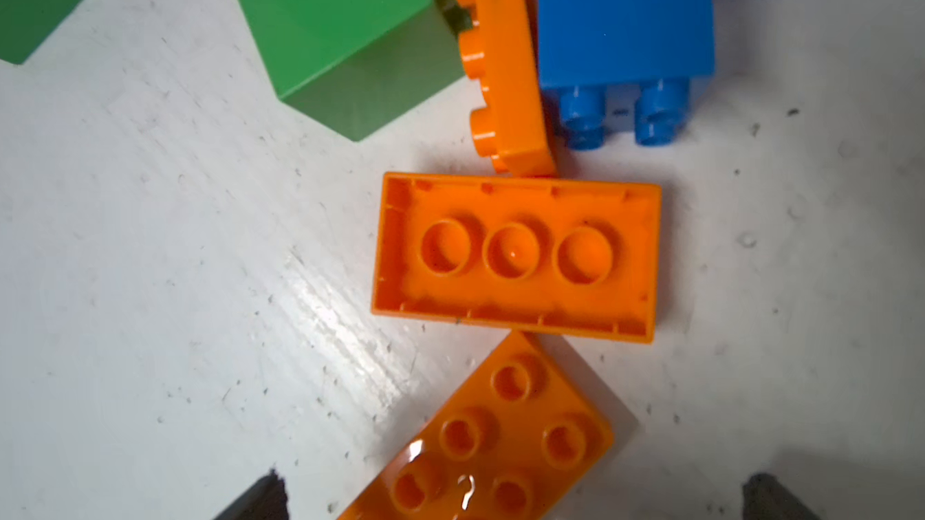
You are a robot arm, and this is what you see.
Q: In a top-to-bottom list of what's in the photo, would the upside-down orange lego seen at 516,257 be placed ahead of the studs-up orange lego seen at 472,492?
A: Yes.
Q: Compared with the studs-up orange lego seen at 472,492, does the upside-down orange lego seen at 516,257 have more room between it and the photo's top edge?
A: No.
